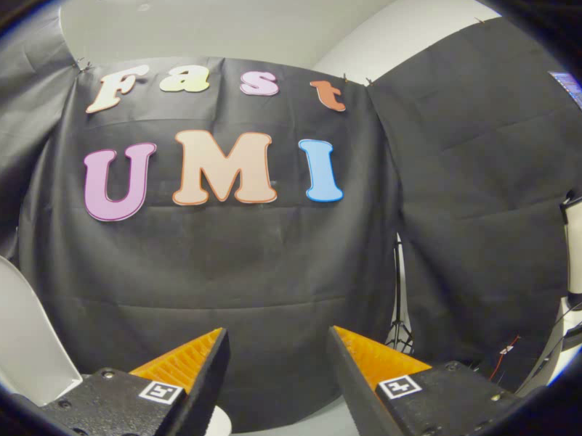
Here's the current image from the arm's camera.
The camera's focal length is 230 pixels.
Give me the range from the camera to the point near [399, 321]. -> 100.7 cm
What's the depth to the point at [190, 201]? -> 64.4 cm
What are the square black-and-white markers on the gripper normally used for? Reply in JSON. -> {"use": "visual tracking of the gripper fingers' position"}
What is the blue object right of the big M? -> It is a blue cutout of the letter I.
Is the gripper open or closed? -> It is open.
